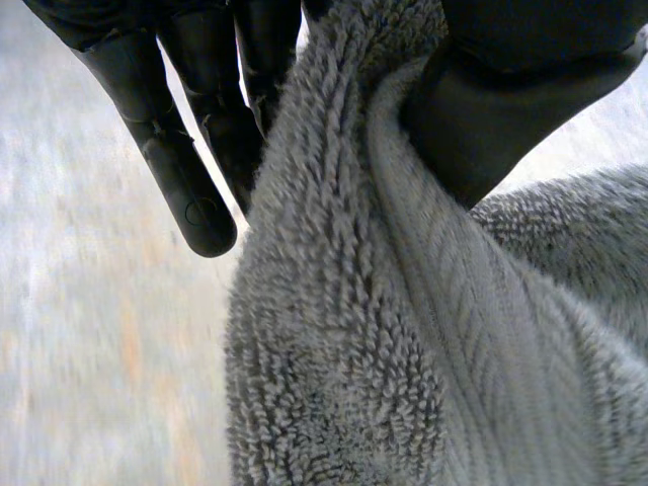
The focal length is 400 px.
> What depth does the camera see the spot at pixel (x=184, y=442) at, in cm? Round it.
44 cm.
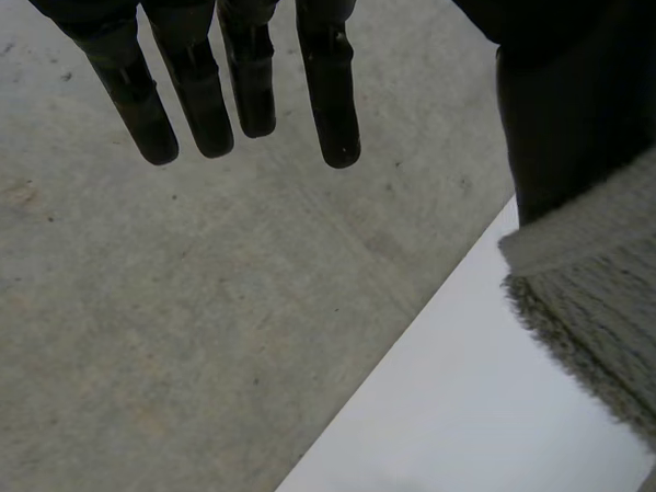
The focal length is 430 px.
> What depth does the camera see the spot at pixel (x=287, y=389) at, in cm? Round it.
50 cm.
